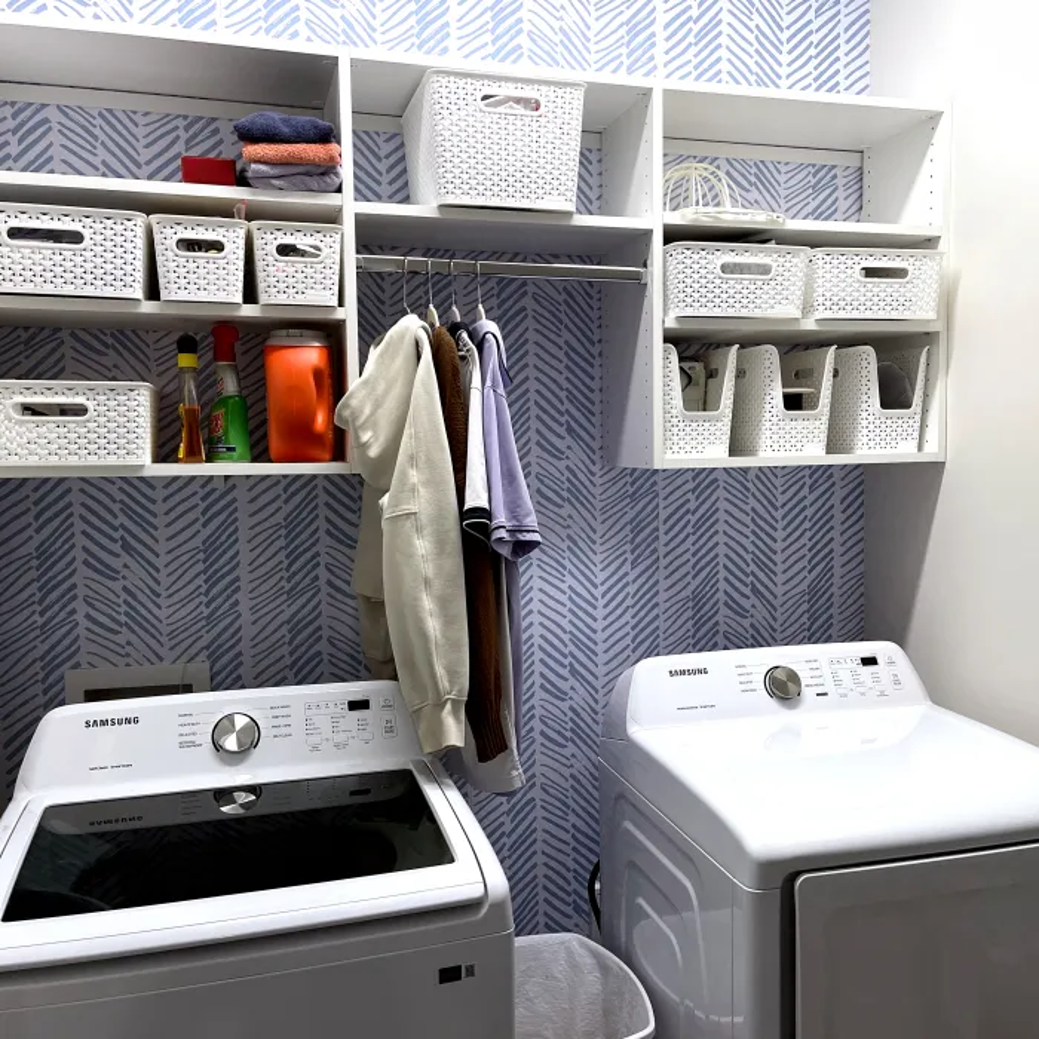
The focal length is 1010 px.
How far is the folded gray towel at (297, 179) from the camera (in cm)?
182.9
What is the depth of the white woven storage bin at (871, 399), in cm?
223.0
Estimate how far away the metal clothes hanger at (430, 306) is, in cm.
192.6
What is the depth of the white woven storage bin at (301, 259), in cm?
182.4
